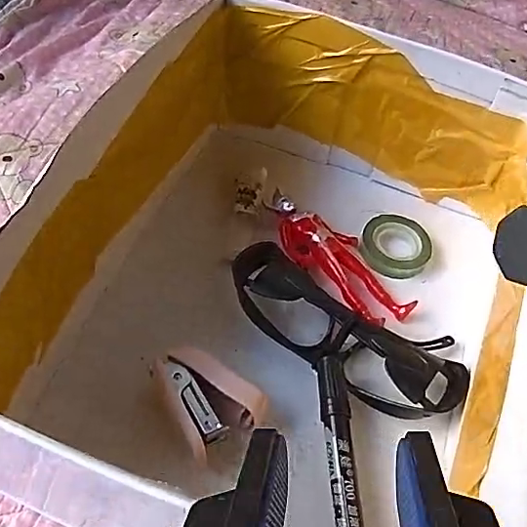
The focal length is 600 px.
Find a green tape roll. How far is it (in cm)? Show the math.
Position in the image: (385, 232)
Endpoints: (361, 235), (430, 258)
Apparent span = sqrt((430 - 361)**2 + (258 - 235)**2) = 73 px
Real span ~ 4.8 cm
Depth = focal length * real span / apparent span = 600 * 4.8 / 73 = 39.5 cm
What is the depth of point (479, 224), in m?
0.438
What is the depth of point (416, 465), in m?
0.107
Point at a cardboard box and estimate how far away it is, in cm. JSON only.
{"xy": [107, 271], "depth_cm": 33.9}
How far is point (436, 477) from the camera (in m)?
0.103
